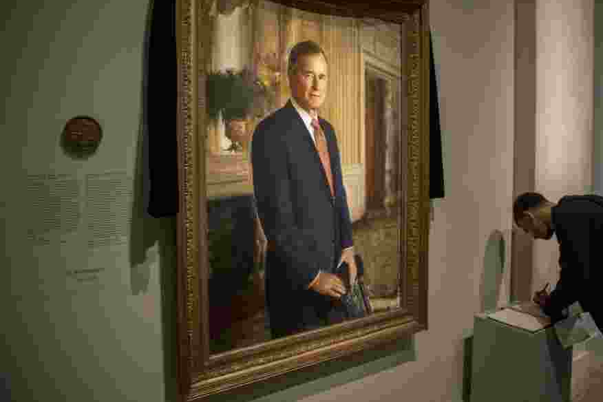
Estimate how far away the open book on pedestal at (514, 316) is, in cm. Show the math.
Endpoints: (494, 310), (549, 325)
Physical size ~ 33.0 cm
Size in the image = sqrt((549 - 494)**2 + (325 - 310)**2) = 57 px
Focal length ~ 430 px
Distance = focal length * physical size / size in the image = 430 * 33.0 / 57 = 248.9 cm
